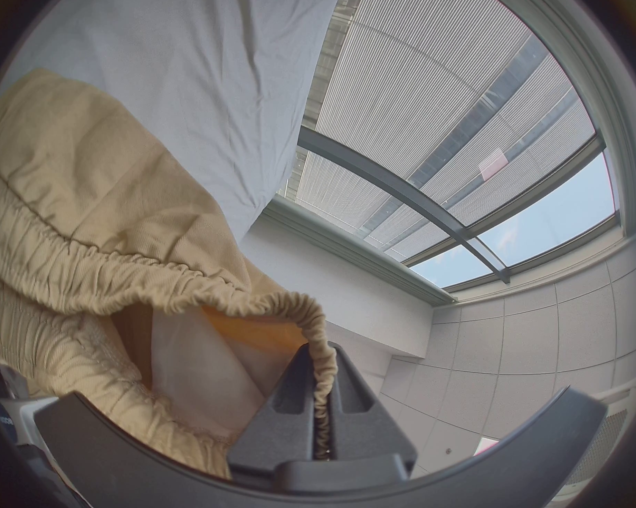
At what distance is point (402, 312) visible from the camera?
2220 mm

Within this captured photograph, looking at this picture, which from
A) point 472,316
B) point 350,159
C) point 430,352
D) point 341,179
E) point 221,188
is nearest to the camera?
point 221,188

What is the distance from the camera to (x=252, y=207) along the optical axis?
105.9 cm

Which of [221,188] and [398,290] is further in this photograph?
[398,290]

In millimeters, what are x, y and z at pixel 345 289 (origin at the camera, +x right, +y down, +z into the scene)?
(326, 423, 2113)

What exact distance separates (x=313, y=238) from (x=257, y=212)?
92.2 centimetres

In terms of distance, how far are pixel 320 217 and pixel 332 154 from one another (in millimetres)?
722

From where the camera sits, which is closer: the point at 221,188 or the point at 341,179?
the point at 221,188

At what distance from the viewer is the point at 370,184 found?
1.34m

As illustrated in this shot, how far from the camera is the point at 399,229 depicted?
164.4 cm

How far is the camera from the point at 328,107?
1.00 metres

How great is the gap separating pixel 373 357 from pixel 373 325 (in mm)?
1008

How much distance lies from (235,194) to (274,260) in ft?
4.24

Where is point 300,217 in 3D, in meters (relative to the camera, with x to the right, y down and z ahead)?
(-0.184, -0.377, 1.811)

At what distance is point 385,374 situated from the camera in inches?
101.84

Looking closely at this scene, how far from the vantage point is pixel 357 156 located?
4.029 feet

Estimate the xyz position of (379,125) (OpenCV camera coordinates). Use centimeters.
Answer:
(40.8, -85.0, 98.9)

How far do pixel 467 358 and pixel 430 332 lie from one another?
0.75 m

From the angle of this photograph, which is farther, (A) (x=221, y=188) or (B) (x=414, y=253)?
(B) (x=414, y=253)

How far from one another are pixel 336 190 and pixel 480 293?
216.0 centimetres

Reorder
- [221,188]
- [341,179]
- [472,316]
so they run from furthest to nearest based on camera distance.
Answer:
[472,316] > [341,179] > [221,188]

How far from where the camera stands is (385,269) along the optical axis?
2.05 metres

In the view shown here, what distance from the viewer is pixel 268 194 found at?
122.8cm
